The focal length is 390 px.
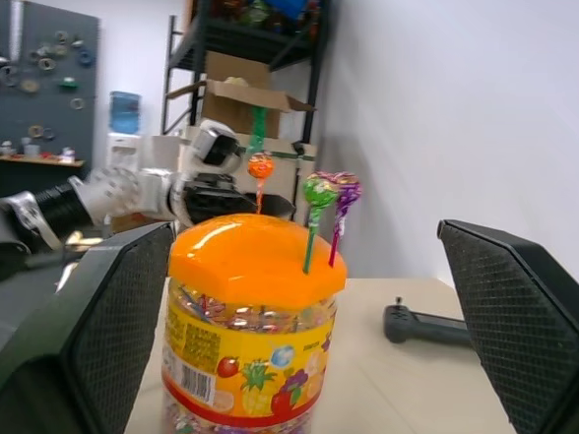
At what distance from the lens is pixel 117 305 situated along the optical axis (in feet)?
0.22

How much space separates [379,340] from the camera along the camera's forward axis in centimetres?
61.3

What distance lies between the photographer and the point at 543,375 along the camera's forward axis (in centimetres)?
6.4

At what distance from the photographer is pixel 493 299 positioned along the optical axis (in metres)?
0.08

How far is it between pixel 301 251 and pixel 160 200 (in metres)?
0.25

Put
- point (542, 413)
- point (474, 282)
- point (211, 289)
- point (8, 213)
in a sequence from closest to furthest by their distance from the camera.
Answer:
1. point (542, 413)
2. point (474, 282)
3. point (211, 289)
4. point (8, 213)

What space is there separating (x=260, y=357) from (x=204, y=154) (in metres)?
0.27

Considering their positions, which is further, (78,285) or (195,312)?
(195,312)

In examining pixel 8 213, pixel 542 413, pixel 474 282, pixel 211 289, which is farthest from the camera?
pixel 8 213

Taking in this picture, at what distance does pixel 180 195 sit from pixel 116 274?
0.41 meters

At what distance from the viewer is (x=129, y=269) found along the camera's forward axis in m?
0.07

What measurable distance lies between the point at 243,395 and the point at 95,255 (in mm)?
260

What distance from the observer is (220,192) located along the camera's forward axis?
0.47 metres

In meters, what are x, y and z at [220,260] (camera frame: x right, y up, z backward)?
(-0.053, -0.033, -0.297)

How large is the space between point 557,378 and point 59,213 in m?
0.49

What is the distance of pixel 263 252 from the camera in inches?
11.98

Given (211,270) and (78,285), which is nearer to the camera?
(78,285)

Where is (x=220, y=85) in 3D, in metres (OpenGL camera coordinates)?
(-0.195, 0.371, -1.086)

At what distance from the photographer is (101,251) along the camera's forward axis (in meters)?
0.07

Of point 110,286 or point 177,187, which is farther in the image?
point 177,187

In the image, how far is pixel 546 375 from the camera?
63mm

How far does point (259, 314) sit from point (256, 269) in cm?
3.3

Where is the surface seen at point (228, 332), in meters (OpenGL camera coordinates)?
(-0.045, -0.086, -0.291)
